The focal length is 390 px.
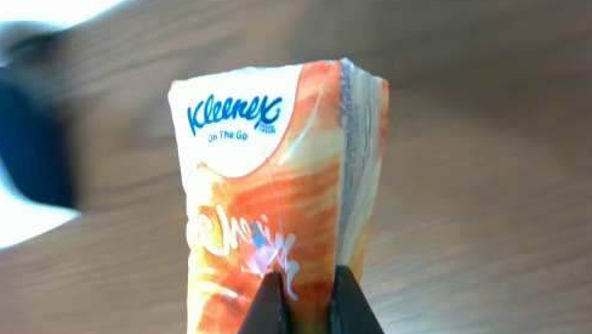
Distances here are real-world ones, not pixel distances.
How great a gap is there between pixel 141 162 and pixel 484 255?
23.0cm

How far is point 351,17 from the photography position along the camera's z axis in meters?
0.23

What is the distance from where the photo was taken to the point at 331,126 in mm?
81

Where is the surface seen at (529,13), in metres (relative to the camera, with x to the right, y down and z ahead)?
(0.120, -0.078, 0.197)

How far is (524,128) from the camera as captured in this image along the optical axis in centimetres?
19.5

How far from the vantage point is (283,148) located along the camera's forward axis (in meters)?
0.08

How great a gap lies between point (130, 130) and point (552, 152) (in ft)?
0.88

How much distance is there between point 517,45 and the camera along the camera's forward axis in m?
0.20

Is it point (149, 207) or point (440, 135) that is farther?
point (149, 207)

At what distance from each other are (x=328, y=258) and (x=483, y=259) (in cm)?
14.7

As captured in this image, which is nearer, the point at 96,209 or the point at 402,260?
the point at 402,260

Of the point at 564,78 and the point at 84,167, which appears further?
the point at 84,167

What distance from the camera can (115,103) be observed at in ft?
0.98

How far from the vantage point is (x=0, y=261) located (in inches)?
13.24

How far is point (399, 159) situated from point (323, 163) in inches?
5.69

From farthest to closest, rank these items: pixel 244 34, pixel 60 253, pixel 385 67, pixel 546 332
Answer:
pixel 60 253, pixel 244 34, pixel 385 67, pixel 546 332

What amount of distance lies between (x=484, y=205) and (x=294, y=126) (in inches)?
6.06

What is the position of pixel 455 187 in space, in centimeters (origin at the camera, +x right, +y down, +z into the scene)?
(8.4, 1.1, 20.5)

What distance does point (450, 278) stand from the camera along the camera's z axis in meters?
0.20

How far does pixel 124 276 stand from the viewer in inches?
11.17

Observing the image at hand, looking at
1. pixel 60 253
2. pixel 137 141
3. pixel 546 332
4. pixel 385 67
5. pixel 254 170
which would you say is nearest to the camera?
pixel 254 170

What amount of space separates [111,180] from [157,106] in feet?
0.22

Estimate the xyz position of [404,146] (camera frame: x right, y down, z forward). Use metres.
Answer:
(0.060, -0.011, 0.217)
